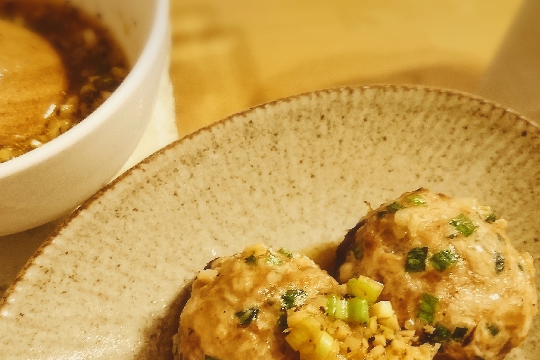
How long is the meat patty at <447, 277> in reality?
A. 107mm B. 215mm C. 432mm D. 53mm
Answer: D
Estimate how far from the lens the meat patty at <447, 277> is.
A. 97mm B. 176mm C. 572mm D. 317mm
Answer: B
